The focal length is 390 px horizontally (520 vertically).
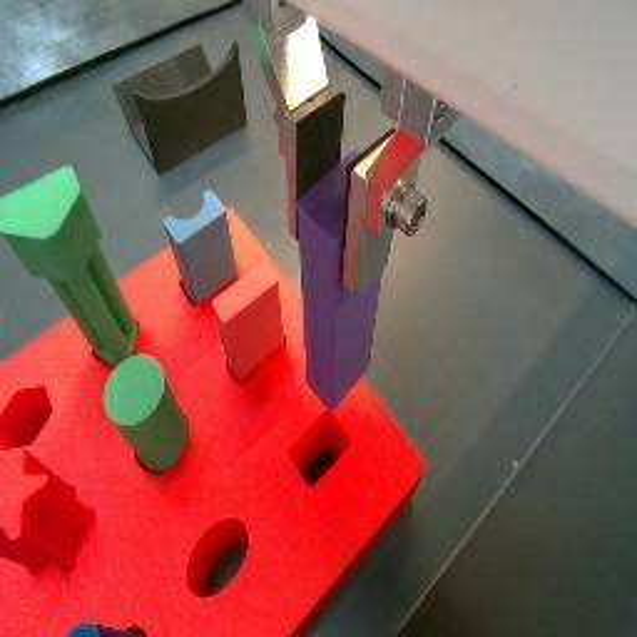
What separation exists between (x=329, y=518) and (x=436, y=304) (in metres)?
0.192

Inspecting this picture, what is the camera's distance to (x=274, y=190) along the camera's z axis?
42.7cm

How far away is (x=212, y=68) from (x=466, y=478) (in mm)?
506

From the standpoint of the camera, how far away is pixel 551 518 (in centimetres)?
21.2

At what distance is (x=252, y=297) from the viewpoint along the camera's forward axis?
233 mm

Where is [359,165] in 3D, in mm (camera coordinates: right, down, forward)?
(14, -34, 114)

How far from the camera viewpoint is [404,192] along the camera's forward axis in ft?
0.348

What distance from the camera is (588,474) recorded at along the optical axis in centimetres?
21.6

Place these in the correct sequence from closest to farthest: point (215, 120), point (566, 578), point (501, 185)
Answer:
point (566, 578) → point (501, 185) → point (215, 120)

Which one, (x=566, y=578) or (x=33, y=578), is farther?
(x=33, y=578)

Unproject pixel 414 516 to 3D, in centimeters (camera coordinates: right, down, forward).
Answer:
(7.3, 10.3, 27.3)

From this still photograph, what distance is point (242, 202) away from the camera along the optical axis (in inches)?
16.50

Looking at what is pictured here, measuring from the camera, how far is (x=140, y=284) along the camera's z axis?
0.305m

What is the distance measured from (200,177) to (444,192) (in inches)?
10.66

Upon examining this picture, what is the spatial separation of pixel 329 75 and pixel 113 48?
12.34 inches

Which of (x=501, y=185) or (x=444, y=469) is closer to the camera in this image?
(x=444, y=469)

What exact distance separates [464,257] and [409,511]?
0.198 meters

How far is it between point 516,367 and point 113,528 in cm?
31.0

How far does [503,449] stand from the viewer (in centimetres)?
29.4

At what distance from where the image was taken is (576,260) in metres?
0.376

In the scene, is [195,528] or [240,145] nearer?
[195,528]

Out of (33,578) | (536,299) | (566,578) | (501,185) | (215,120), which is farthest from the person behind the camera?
(215,120)

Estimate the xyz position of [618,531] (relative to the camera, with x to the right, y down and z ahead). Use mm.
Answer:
(133, 68, 168)
